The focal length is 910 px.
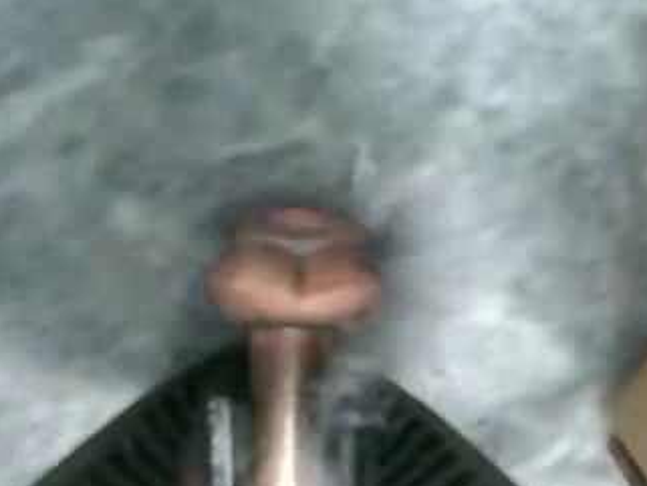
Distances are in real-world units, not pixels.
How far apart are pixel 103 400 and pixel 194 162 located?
0.034 m

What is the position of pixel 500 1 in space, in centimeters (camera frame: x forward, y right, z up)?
(10.2, 2.0, 2.8)

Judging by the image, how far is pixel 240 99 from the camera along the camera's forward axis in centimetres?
10.6

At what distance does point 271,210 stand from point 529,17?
0.124 feet

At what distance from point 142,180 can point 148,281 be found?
0.013 metres

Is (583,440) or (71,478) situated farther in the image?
(583,440)

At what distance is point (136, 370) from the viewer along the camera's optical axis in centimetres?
11.7

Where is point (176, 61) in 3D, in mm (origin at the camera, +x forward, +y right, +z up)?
(105, -17, 21)

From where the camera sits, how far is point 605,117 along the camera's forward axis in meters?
0.106

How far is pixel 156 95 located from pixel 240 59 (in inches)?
0.43

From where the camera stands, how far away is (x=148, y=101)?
0.106m

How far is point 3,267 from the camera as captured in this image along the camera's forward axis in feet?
0.372

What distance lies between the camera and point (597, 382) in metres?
0.116

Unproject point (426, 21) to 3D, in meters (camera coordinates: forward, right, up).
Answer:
(0.103, 0.012, 0.025)

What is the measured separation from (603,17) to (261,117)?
0.041 metres

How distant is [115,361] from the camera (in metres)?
0.117

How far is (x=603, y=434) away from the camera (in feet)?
0.388

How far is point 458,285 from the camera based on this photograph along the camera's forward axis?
113 millimetres
